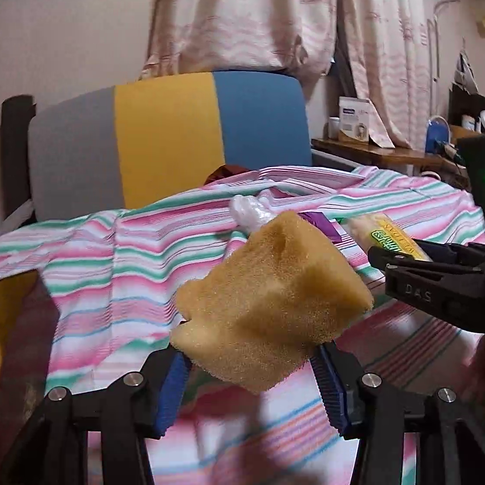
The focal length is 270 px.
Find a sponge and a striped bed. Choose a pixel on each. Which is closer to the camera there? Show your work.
Sponge: pixel (275, 301), depth: about 8.7 cm
Striped bed: pixel (114, 301), depth: about 22.6 cm
Comparison: 8.7 < 22.6
Closer: sponge
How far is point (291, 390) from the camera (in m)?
0.15
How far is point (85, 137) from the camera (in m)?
0.74
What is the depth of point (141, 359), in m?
0.17
